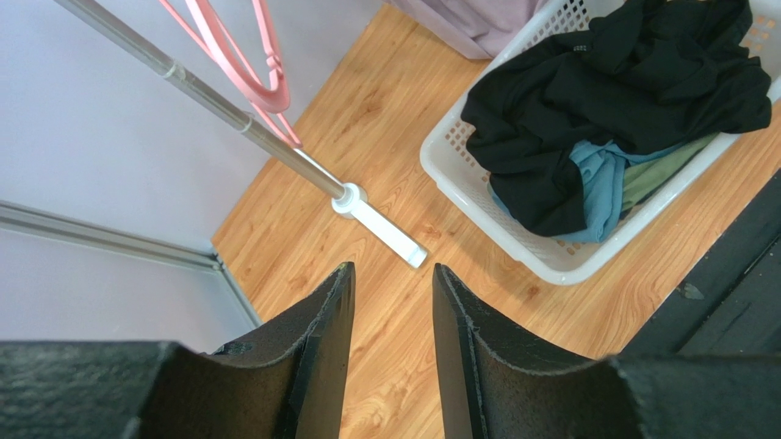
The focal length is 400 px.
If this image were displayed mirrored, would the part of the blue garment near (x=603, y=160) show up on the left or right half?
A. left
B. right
A
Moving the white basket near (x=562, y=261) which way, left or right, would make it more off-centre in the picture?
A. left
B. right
B
